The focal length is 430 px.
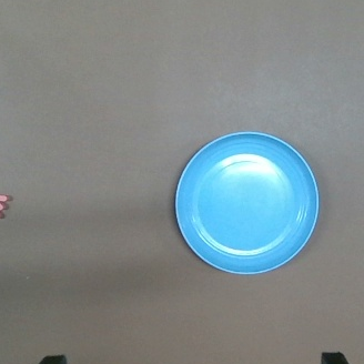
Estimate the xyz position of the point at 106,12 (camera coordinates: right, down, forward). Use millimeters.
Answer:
(-101, -229, 605)

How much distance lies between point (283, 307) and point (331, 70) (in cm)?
34.7

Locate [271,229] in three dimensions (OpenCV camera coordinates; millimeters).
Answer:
(128, 68, 604)

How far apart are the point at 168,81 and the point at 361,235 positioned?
353 mm

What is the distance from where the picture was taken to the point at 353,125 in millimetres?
592

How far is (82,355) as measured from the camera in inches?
25.11

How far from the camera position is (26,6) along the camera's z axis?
0.610 m

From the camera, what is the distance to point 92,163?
24.33 inches

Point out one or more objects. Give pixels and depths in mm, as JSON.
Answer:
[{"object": "blue plate", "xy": [246, 203], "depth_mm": 604}]

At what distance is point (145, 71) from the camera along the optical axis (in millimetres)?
606

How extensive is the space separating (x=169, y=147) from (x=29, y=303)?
305 mm

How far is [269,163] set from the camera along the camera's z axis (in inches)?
23.58

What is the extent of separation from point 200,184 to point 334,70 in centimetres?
24.7

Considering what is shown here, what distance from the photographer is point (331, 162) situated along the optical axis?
0.598 meters

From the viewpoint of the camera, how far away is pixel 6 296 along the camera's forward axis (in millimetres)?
638
